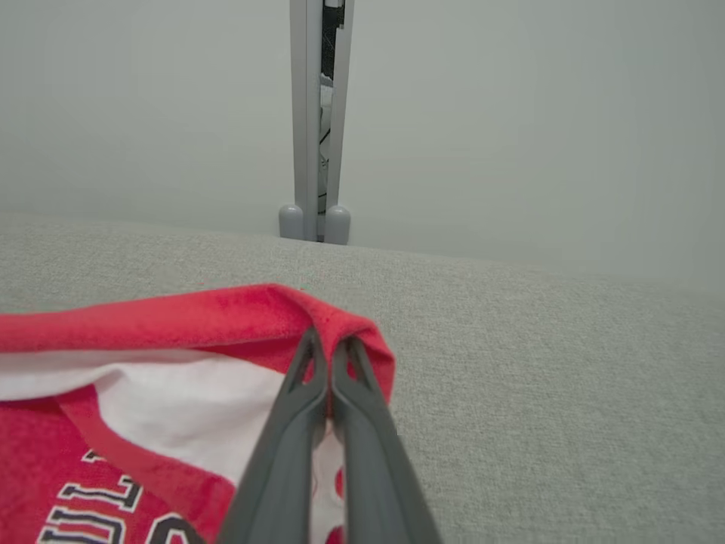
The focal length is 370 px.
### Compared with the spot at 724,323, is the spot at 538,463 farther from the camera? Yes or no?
no

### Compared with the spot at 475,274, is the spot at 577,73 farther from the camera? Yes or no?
yes

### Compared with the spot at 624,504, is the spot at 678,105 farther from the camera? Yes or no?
yes

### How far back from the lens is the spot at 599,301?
The camera is 0.332 m from the spot at 599,301.

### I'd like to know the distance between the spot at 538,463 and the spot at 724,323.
Somewhere around 0.259 m.

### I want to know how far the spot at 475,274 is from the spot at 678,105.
Straight line: 0.343 m.

